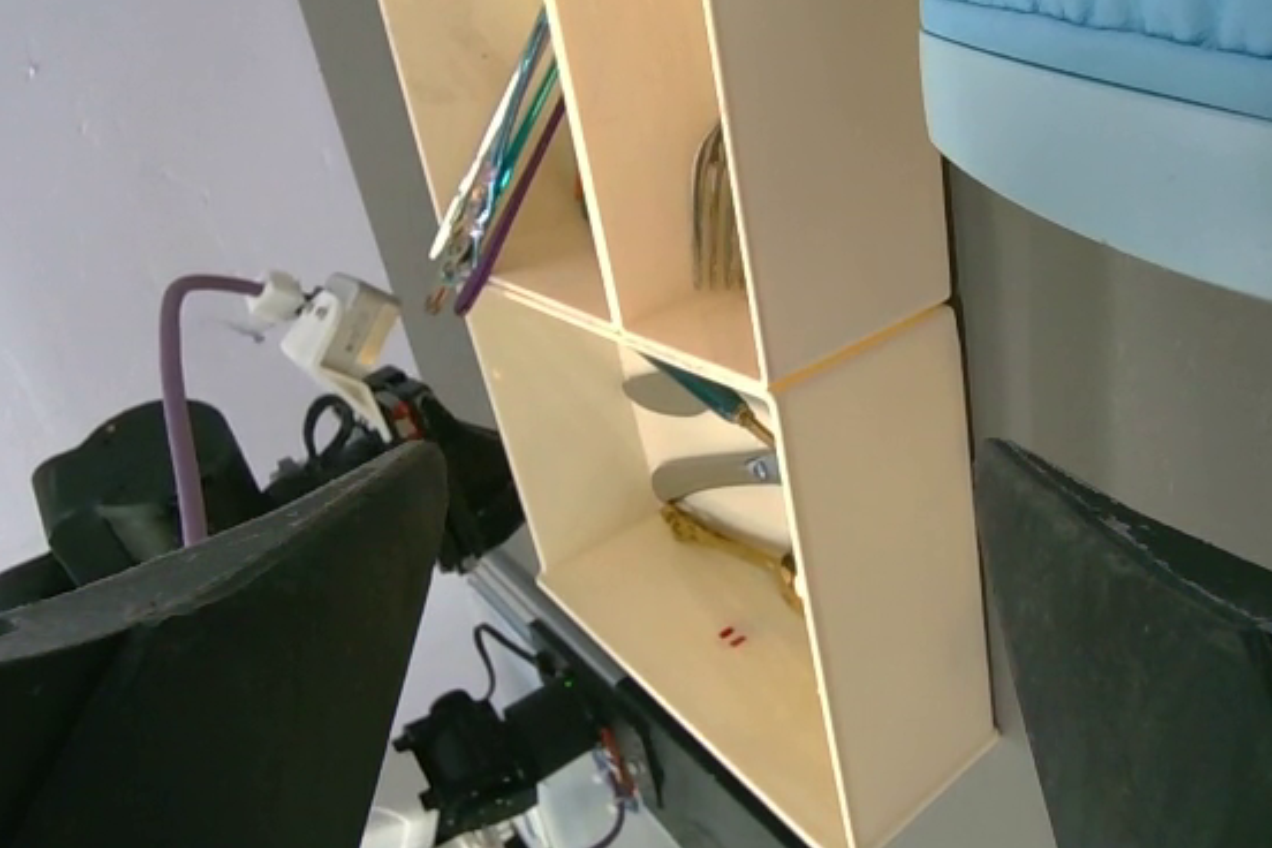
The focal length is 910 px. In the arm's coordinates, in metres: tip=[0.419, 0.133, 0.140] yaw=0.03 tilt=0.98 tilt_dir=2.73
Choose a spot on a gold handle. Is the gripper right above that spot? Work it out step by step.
Gold handle: at (687, 528)
Spot straight below the gripper: (1124, 271)
Error right in the image ≈ -0.179 m
Error up in the image ≈ -0.206 m
Image right, in the arm's axes = (cos(yaw), sin(yaw)) = (cos(0.03), sin(0.03)) = (1.000, 0.030)
Image up, in the arm's axes = (-sin(yaw), cos(yaw)) = (-0.030, 1.000)
Move = error right * image right + error up * image up = -0.179 * (1.000, 0.030) + (-0.206) * (-0.030, 1.000) = (-0.173, -0.211) m
Goal = tip + move = (0.419, 0.133) + (-0.173, -0.211) = (0.246, -0.078) m
Distance to move = sqrt((-0.173)^2 + (-0.211)^2) = 0.273 m
Lined up (within 0.02 m)? 0.273 >= 0.02, so no
